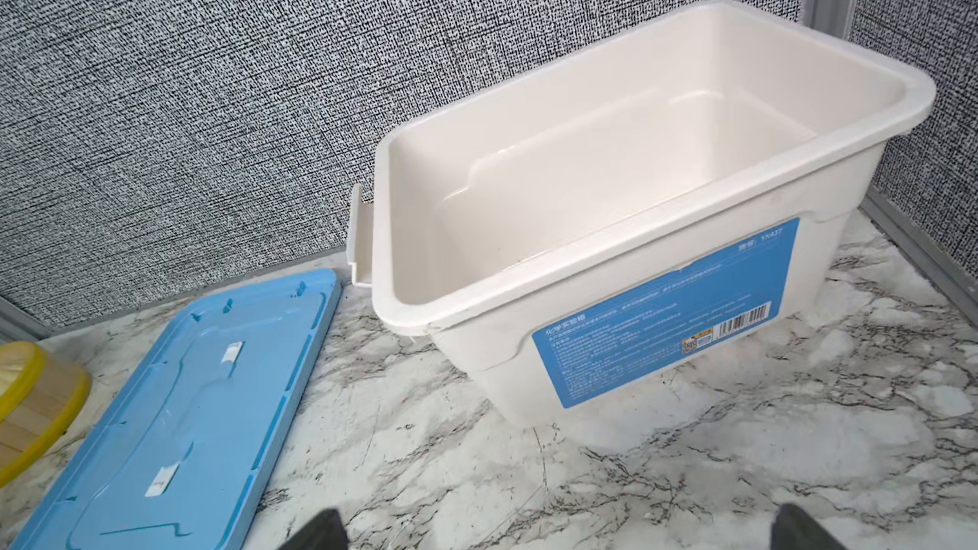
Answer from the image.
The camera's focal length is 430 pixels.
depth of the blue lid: 38.3 cm.
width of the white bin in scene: 31.7 cm.
